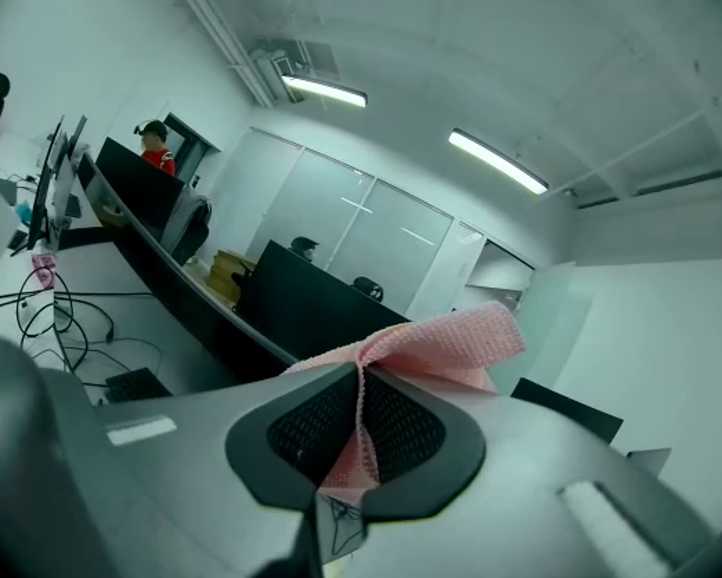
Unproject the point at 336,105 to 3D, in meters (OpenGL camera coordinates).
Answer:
(-0.388, 2.775, -2.447)

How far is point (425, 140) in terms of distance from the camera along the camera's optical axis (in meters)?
2.376

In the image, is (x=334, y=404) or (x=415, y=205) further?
(x=415, y=205)

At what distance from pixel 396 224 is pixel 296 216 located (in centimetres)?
134.6

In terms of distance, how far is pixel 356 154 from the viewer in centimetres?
250.0

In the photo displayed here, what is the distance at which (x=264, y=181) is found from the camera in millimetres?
2644

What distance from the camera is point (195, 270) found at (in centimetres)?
252.1

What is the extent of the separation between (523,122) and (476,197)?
3.718 feet

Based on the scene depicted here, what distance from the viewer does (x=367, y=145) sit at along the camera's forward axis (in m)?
2.472

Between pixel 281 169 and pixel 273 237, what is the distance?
101.9cm

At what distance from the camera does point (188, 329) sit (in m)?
0.614

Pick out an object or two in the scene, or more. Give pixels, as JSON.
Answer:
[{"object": "cloth", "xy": [437, 343]}]

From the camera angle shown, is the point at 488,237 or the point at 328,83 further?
the point at 488,237

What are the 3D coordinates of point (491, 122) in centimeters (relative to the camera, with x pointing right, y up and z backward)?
(168.4, 207.3, -186.7)

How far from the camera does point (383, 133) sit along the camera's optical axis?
2428 millimetres

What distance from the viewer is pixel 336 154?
252.4cm

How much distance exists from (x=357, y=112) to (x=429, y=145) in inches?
47.15
